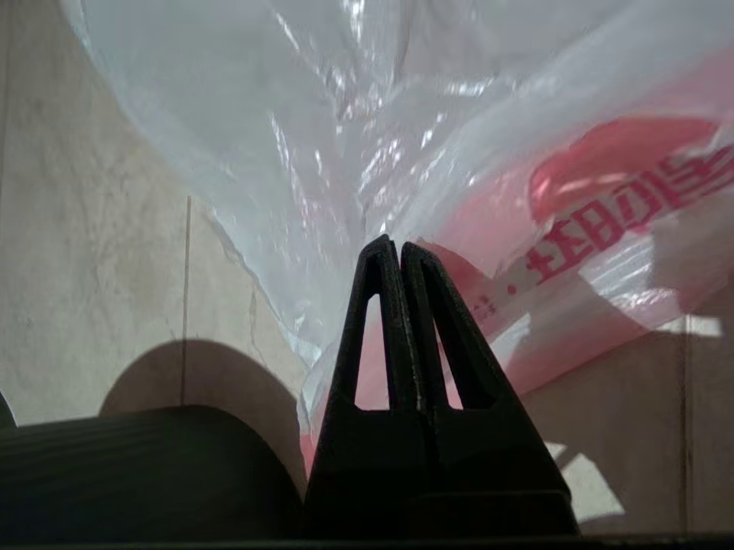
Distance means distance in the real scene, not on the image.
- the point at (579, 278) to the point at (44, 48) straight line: 55.9 cm
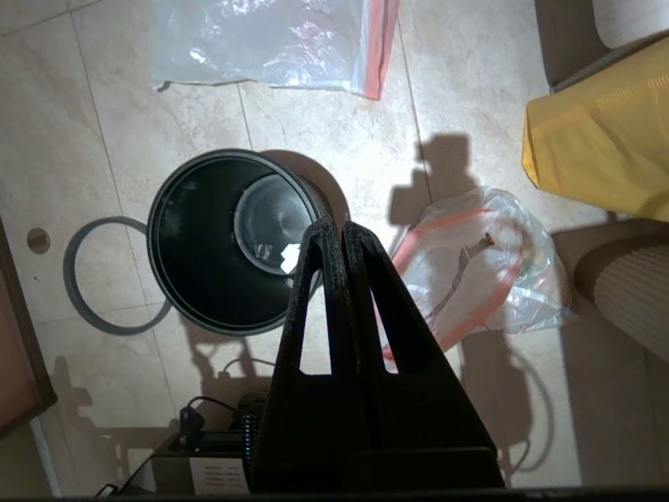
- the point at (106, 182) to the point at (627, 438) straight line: 112.3 cm
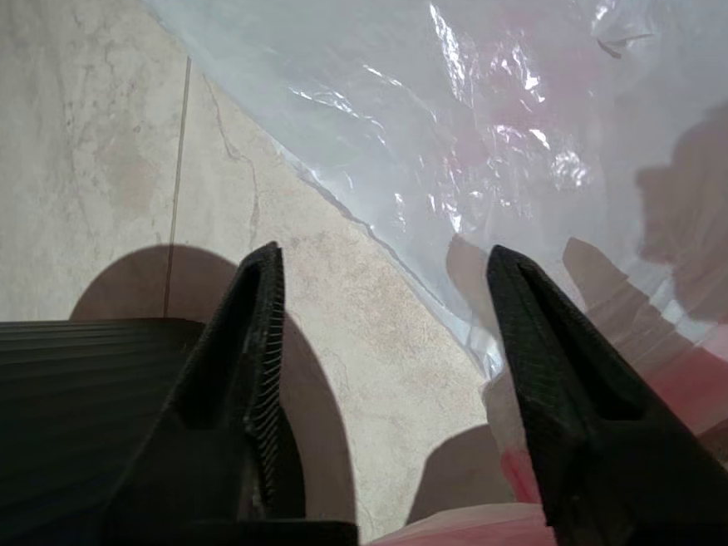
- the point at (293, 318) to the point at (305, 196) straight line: 6.8 cm
